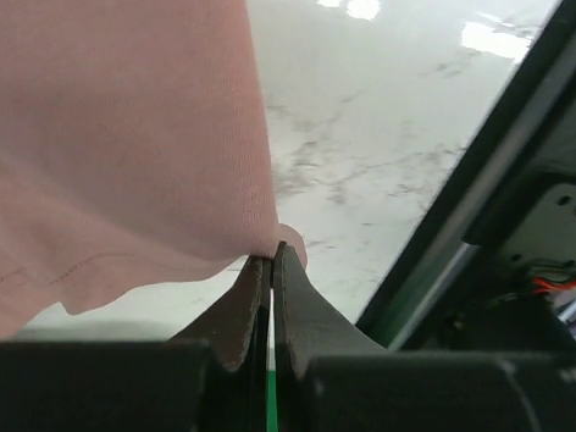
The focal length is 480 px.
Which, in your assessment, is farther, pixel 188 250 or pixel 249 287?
pixel 188 250

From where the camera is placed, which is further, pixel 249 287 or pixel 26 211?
pixel 26 211

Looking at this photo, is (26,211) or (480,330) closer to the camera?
(26,211)

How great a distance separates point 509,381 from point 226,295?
0.247 ft

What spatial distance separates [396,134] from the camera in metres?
0.198

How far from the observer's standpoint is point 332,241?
0.233 m

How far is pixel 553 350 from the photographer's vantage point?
24.4 cm

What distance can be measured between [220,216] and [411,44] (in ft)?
0.308

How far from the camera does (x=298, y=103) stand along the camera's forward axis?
178 mm

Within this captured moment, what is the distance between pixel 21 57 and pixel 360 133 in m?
0.124

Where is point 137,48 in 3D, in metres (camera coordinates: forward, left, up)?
(0.151, 0.049, 0.054)

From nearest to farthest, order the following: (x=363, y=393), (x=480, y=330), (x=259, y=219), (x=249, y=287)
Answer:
(x=363, y=393) → (x=249, y=287) → (x=259, y=219) → (x=480, y=330)

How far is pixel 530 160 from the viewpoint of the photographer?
22.3cm

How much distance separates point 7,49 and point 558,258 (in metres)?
0.279

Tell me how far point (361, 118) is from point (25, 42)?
121 mm

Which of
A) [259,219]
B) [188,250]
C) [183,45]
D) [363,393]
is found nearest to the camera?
[363,393]

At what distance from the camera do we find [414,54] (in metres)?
0.174

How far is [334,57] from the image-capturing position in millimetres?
168

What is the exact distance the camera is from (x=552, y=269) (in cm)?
27.5

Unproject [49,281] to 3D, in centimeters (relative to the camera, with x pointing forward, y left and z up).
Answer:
(20.0, 10.1, -2.8)

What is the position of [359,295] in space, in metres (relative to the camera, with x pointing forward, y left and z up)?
(0.268, -0.040, -0.044)

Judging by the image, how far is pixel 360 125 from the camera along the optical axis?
190 mm

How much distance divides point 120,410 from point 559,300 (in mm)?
341
